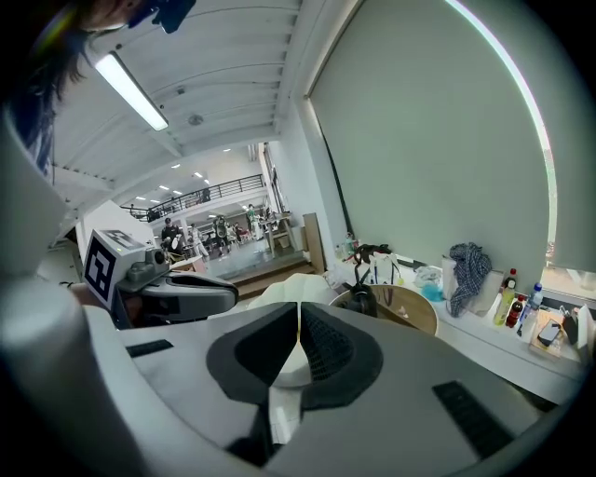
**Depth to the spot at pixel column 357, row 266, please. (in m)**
Maybe 1.355m.

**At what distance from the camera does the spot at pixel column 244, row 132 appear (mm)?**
Looks like 2168mm.

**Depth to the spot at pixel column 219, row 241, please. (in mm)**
Around 4470mm.

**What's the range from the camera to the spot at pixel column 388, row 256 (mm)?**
Looks like 960mm.

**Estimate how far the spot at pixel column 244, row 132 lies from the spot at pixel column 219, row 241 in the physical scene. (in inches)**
Approximately 140.3in.

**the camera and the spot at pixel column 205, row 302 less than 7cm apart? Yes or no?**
No

